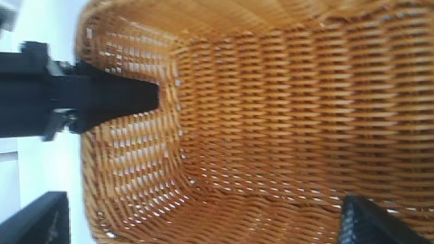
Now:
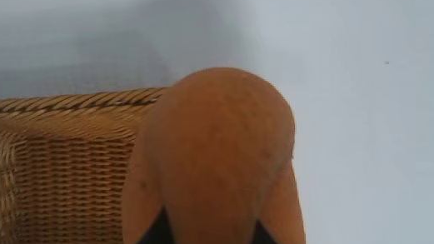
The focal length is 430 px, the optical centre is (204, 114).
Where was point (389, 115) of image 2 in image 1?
out of view
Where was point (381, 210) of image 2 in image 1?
out of view
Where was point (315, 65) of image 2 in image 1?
out of view
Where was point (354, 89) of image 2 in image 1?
out of view
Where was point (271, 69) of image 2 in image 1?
out of view
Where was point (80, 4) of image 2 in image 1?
out of view
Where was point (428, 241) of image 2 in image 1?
out of view
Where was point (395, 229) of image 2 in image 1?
out of view
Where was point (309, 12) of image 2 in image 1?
out of view
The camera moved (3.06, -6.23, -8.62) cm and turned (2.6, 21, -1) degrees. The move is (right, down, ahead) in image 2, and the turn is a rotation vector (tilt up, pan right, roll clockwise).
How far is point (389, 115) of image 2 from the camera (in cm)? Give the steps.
In image 1: out of view, so can't triangulate
Depth ≈ 28.8 cm
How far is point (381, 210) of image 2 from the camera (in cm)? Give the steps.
In image 1: out of view, so can't triangulate
Depth ≈ 29.1 cm
